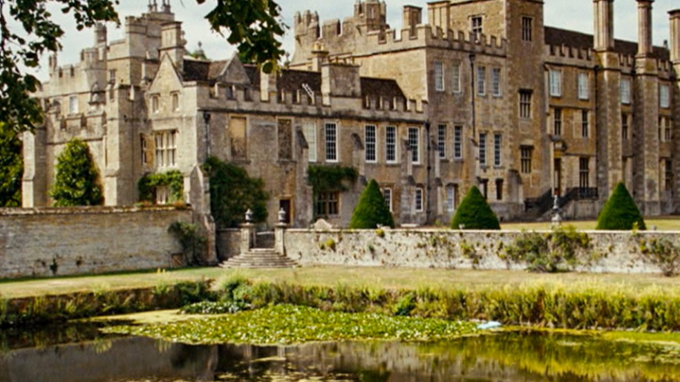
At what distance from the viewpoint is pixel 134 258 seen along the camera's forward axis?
34.1m

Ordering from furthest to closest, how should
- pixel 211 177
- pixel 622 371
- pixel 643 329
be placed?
pixel 211 177
pixel 643 329
pixel 622 371

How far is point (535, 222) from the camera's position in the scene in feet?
152

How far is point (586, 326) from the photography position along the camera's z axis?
22907 millimetres

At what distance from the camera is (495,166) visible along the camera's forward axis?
150 ft

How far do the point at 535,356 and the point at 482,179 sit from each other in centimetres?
2607

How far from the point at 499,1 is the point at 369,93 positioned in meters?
8.34

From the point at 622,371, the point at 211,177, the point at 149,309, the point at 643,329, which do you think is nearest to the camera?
the point at 622,371

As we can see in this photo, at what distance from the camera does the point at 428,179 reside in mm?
43147

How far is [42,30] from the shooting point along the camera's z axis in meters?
9.35

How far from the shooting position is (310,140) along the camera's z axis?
3926 cm

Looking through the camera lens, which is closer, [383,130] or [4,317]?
[4,317]

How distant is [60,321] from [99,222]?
24.8 ft

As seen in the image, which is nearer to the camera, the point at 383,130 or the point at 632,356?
the point at 632,356

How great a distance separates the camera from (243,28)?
6.89 metres

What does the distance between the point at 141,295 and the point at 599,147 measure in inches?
1167

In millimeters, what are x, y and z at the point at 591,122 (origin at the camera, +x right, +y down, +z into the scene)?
(12248, -3329, 51085)

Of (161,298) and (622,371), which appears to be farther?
(161,298)

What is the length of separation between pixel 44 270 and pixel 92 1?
79.7 ft

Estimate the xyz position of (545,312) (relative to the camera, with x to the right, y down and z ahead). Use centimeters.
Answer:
(463, 273, 2353)

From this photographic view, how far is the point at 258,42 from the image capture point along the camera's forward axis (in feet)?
23.0

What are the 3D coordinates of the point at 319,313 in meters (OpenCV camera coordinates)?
(-0.49, 2.99, 25.63)

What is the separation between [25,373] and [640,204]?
39416 millimetres
